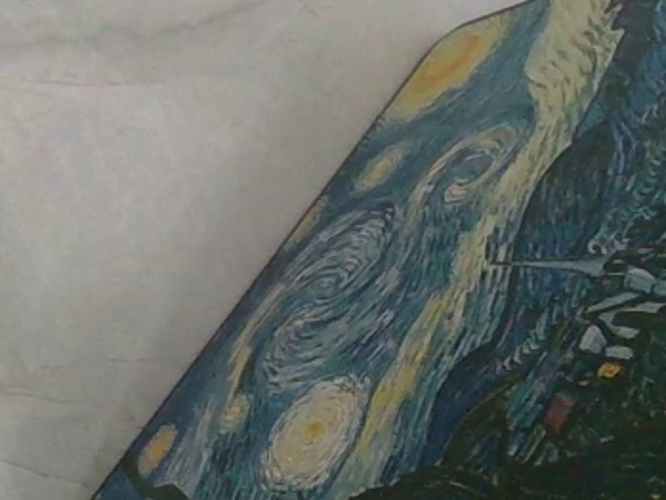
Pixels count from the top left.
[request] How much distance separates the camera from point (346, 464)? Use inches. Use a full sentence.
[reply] Relative to the camera, point (346, 464) sits at a depth of 6.6 inches.
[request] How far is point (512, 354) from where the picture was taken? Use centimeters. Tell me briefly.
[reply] Along the camera's viewing axis, point (512, 354) is 16.0 centimeters out.
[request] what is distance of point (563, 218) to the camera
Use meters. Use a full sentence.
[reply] Seen from the camera, point (563, 218) lies at a depth of 0.175 meters.
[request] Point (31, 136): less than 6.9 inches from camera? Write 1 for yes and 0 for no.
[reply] 0
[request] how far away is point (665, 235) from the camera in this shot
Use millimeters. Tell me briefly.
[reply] Point (665, 235) has a depth from the camera of 154 millimeters.
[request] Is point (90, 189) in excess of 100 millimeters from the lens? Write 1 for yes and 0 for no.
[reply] 1
